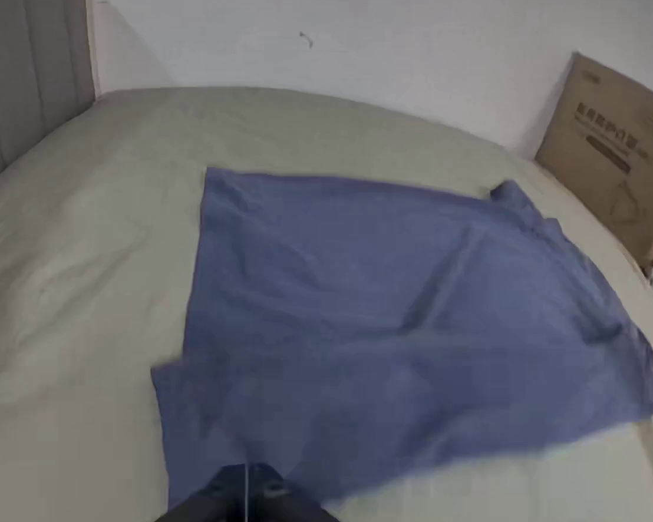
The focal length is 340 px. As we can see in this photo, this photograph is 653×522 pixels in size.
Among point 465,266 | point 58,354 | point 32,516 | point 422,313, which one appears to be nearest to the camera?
point 32,516

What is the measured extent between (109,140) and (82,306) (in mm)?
393

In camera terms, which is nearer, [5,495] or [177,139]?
[5,495]

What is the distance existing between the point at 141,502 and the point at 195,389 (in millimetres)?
77

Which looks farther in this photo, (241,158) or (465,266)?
(241,158)

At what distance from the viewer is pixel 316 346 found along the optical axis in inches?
9.10

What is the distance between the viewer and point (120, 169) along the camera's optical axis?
38.4 cm

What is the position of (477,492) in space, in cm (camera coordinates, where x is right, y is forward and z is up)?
(11.0, 17.4, -14.2)

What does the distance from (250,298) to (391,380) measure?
4.79 inches

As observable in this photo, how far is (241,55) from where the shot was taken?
2.688ft

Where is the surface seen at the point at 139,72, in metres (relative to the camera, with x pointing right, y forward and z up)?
(-0.480, 0.770, 0.568)

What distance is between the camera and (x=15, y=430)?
0.12 m

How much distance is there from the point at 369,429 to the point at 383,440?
0.039 ft

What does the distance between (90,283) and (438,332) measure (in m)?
0.29

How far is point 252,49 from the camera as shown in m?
0.81

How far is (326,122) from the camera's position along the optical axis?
2.227 ft

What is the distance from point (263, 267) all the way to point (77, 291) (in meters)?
0.16

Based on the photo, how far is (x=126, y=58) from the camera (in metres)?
0.73

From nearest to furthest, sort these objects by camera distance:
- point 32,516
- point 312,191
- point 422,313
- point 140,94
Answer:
point 32,516 → point 422,313 → point 312,191 → point 140,94

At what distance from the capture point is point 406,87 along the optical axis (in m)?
0.95

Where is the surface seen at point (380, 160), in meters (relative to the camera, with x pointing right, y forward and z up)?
(0.095, 0.560, 0.170)

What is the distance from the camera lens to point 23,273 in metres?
0.22

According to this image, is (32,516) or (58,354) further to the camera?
(58,354)
